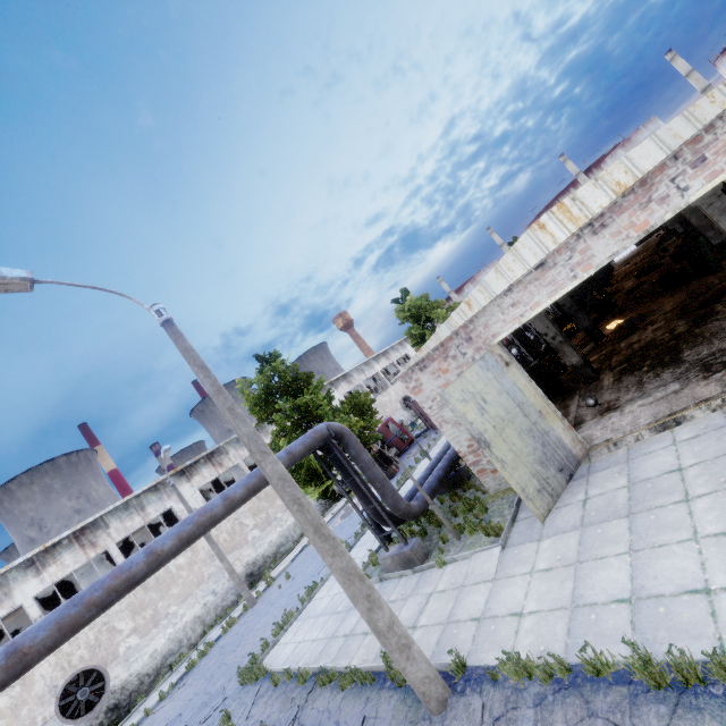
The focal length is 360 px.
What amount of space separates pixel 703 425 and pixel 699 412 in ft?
1.86

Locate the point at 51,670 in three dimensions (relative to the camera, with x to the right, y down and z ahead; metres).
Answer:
(-15.76, 15.59, 18.38)

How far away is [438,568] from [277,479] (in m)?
6.34

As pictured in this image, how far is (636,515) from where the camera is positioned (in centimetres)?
693

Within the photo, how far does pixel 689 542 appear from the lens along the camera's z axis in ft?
18.7

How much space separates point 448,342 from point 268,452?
668 centimetres

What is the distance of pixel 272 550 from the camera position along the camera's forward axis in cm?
2756

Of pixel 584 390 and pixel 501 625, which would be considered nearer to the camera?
pixel 501 625

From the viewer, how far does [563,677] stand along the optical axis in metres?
5.12

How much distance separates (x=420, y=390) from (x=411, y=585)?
19.2 feet

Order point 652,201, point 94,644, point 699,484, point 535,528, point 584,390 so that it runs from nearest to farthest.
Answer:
point 699,484 < point 652,201 < point 535,528 < point 584,390 < point 94,644

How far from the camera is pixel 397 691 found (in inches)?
284

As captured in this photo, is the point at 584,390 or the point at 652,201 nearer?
the point at 652,201

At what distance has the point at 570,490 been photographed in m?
9.19

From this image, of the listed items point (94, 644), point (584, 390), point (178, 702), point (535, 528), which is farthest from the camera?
point (94, 644)

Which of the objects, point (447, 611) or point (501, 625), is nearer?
point (501, 625)

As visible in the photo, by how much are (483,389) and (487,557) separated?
13.6ft

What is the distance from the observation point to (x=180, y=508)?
25578mm

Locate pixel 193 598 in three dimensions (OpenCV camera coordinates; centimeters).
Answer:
(-1086, 1508, 2325)

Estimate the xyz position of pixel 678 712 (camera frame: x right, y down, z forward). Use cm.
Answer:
(348, 386, 400)

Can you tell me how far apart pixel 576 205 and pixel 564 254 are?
1.12 meters

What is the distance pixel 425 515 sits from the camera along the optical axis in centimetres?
1358

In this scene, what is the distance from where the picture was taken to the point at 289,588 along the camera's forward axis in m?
19.1
